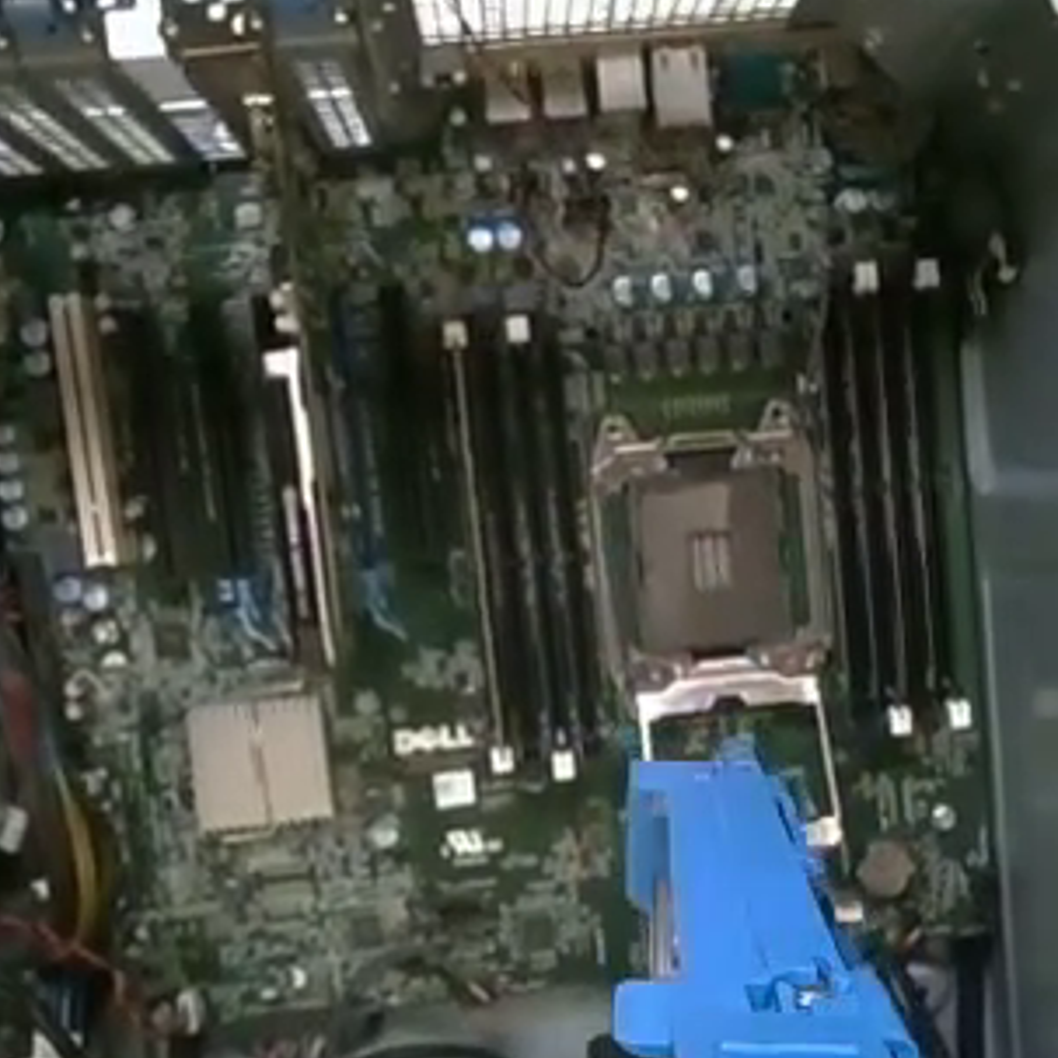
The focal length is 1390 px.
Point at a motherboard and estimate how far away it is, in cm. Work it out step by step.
Pixel: (487, 466)
Edges: (449, 116), (535, 981)
Apparent size = √((535 - 449)² + (981 - 116)²) = 869 px
Physical size ≈ 29.5 cm
Depth = focal length · physical size / apparent size = 1390 · 29.5 / 869 = 47.2 cm
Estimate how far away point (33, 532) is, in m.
0.452
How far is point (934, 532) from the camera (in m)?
0.480
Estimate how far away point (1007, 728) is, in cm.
47.1
